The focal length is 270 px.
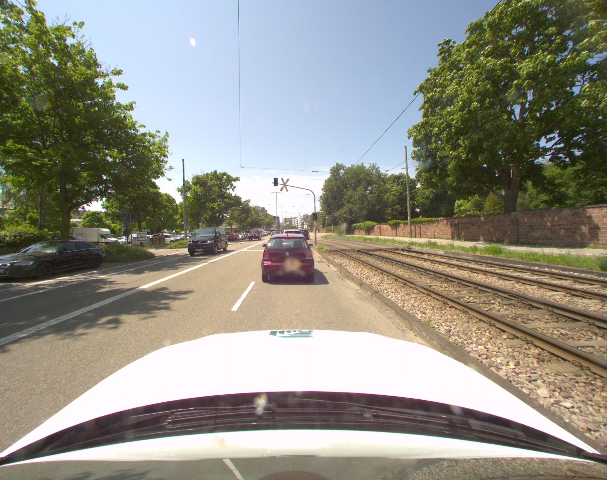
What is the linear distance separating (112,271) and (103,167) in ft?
19.1

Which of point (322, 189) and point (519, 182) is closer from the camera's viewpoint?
point (519, 182)

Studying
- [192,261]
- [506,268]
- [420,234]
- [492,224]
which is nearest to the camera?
[506,268]

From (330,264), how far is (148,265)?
905 centimetres

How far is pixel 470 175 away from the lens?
816 inches

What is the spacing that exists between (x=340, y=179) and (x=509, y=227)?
5151cm

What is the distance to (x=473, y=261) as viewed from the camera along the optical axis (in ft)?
39.7

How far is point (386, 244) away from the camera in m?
23.9

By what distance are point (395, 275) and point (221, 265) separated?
24.7 ft

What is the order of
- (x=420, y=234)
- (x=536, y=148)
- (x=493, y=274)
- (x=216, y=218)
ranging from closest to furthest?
(x=493, y=274), (x=536, y=148), (x=420, y=234), (x=216, y=218)

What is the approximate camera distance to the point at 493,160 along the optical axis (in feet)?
55.6

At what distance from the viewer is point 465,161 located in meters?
17.6

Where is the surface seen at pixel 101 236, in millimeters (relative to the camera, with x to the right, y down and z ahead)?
(-35021, -590, 44140)

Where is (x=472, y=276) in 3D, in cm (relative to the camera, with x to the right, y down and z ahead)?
(520, 108, 872)

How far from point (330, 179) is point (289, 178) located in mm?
45688

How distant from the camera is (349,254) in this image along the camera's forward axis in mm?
17295

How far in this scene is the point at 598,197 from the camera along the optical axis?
55372 mm

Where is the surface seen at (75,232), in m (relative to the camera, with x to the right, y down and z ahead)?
(-38.78, -1.22, 43.09)

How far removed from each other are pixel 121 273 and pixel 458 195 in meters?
23.3

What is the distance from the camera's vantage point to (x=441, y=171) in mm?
22284

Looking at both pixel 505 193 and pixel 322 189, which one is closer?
pixel 505 193

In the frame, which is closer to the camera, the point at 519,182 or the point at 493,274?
the point at 493,274

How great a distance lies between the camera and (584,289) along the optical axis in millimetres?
7002
